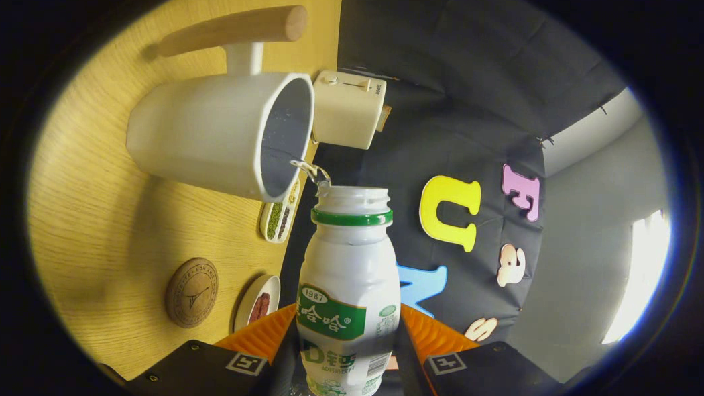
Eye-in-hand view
Work out how far the bottle at (348, 297) is from the spot at pixel (206, 314). (Unit: centimeters) Reply in plain English.
approx 20 cm
What's the depth to the bottle at (348, 297) in centimeters? Reply in plain English.
Roughly 9 cm.
i need the depth for the spot at pixel (492, 118)
(Unit: centimeters) Reply in plain English.
The depth is 89 cm.
The cup at (210, 133) to the coaster at (192, 292), how far in centimeters? Reply in plain English.
Best guess: 18 cm.
Can you tell how far the cup at (210, 133) is from the camera in centimeters? Reply in plain English.
7 cm, roughly.
Work out which of the coaster at (192, 292) and the spot at pixel (521, 207) is closer to the camera. Reply in plain English.
the coaster at (192, 292)
Estimate the camera's range to the spot at pixel (357, 172). (Unit: centimeters) Reply in plain English.
Looks like 76 cm.
